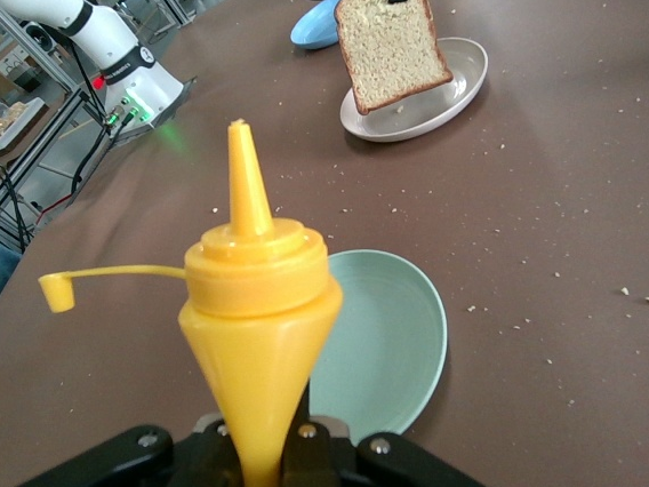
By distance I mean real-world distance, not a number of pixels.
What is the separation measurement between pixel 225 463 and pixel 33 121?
83.97 inches

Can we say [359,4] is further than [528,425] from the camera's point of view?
Yes

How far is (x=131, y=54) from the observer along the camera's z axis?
970 millimetres

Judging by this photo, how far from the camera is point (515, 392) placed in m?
0.315

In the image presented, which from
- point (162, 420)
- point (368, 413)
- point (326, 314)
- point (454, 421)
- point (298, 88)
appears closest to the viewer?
point (326, 314)

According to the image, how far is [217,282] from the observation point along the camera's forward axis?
0.105m

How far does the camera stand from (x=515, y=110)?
49.3 centimetres

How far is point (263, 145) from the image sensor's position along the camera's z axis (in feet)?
2.358

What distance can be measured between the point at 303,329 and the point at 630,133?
0.429 meters

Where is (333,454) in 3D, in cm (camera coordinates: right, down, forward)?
(0.2, 5.2, 11.0)

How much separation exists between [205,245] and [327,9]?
3.089 ft

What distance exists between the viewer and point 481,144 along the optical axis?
0.485 m

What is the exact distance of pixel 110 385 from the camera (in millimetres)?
523

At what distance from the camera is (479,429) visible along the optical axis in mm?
311

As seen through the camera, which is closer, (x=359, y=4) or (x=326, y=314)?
(x=326, y=314)

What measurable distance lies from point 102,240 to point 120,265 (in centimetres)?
12.1

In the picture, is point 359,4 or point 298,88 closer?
point 359,4

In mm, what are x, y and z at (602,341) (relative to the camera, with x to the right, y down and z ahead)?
(193, 68, 310)

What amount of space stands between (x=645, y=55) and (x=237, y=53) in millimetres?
881

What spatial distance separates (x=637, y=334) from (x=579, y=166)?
170mm

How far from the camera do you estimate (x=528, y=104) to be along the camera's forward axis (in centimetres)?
48.9

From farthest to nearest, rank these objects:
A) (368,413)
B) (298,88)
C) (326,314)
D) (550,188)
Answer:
1. (298,88)
2. (550,188)
3. (368,413)
4. (326,314)

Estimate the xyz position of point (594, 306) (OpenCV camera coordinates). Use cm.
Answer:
(19.7, 4.6, 32.7)
